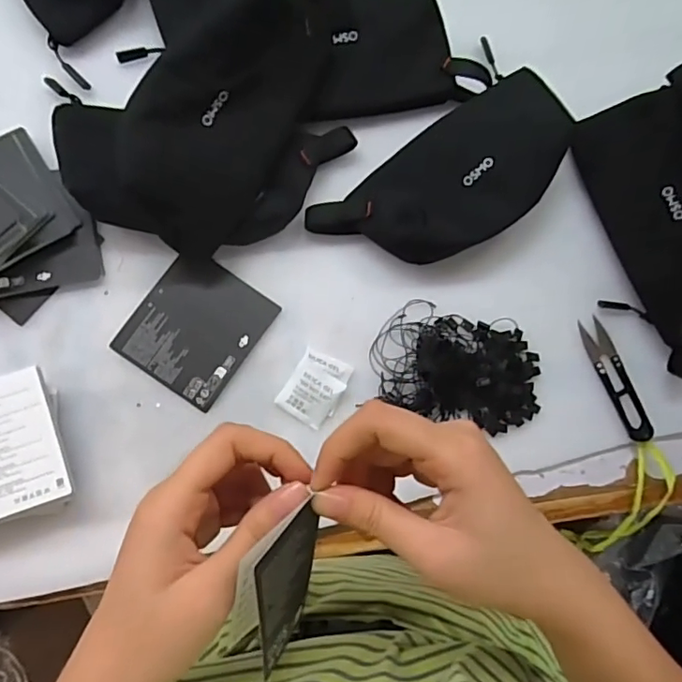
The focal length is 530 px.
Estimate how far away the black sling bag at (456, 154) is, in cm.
41.7
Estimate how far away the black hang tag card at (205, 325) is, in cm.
40.5
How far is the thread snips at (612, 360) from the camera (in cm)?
42.2
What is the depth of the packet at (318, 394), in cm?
40.1
